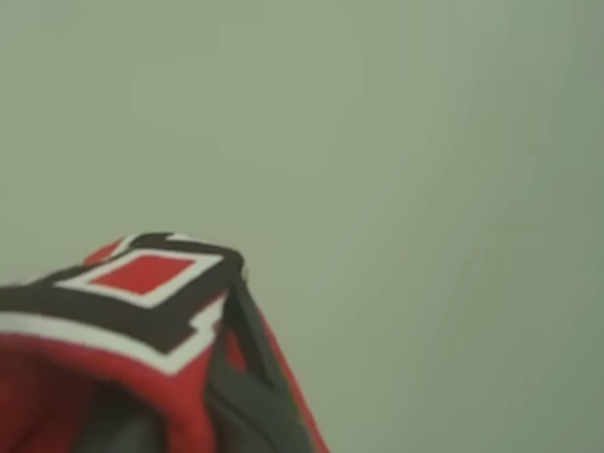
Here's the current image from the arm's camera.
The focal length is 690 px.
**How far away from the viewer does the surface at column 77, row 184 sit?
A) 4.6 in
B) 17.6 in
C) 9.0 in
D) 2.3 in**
B) 17.6 in

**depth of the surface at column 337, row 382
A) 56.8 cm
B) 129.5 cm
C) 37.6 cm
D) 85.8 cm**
A) 56.8 cm

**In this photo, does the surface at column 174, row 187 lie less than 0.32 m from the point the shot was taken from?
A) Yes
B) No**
B) No

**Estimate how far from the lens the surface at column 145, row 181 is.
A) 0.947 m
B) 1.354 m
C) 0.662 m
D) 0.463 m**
D) 0.463 m

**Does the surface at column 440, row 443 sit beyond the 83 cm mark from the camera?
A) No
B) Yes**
A) No

